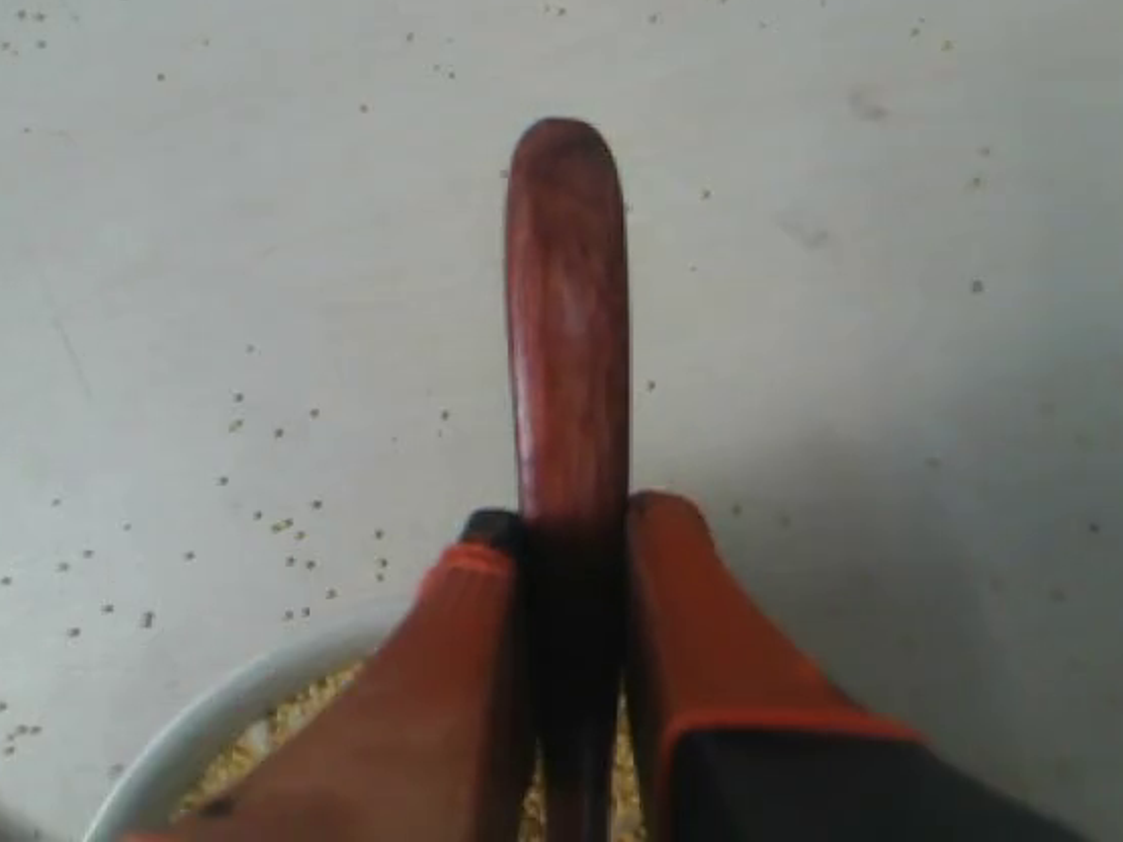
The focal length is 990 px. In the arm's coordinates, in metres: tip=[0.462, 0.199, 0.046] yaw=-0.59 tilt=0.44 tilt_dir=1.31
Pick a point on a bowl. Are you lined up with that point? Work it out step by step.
Bowl: at (175, 760)
Spot straight below the gripper: (579, 596)
Error right in the picture ≈ -0.061 m
Error up in the picture ≈ -0.031 m
Picture right, in the arm's axes = (cos(yaw), sin(yaw)) = (cos(-0.59), sin(-0.59)) = (0.831, -0.556)
Picture up, in the arm's axes = (-sin(yaw), cos(yaw)) = (0.556, 0.831)
Move = error right × picture right + error up × picture up = -0.061 × (0.831, -0.556) + (-0.031) × (0.556, 0.831) = (-0.068, 0.008) m
Target = tip + move = (0.462, 0.199) + (-0.068, 0.008) = (0.394, 0.207) m
Distance to move = √((-0.068)² + 0.008²) = 0.068 m
Lined up (within 0.02 m)? 0.068 ≥ 0.02, so no
